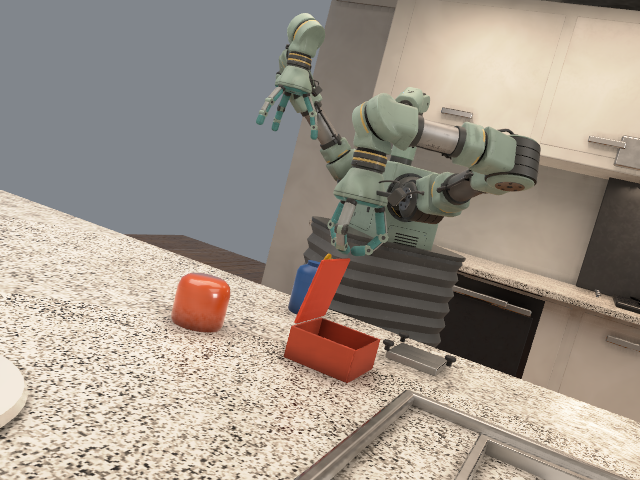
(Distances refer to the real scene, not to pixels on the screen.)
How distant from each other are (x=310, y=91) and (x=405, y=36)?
2661mm

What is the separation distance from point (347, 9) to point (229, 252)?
345.6 cm

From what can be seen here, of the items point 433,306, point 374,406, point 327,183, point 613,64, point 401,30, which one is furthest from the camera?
point 327,183

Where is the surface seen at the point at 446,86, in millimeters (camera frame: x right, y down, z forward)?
(807, -979, 3767)

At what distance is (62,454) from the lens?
1.781ft

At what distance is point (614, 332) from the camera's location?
327.6 centimetres

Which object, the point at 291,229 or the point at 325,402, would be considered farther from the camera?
the point at 291,229

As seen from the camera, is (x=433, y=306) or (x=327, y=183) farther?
(x=327, y=183)

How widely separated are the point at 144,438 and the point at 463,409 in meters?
0.533

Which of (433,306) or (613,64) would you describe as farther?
(613,64)

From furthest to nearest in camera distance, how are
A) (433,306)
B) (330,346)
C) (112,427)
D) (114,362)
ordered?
1. (433,306)
2. (330,346)
3. (114,362)
4. (112,427)

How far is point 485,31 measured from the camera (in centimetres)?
366.6

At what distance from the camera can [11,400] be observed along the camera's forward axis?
584 millimetres

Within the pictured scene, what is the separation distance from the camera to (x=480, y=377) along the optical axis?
114.8cm

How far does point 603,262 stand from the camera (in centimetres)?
371.8

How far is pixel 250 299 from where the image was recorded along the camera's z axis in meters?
1.293

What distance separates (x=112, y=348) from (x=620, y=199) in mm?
3604

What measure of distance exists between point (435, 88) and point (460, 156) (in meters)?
2.923

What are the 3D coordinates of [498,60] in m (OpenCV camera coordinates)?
(1.098, -1.104, 3.634)

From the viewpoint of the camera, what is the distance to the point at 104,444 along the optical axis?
57.7 cm

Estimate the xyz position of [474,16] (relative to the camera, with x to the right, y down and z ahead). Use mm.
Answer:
(966, -1398, 3694)

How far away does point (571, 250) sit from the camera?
13.177 ft

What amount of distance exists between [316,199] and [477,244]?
1337mm
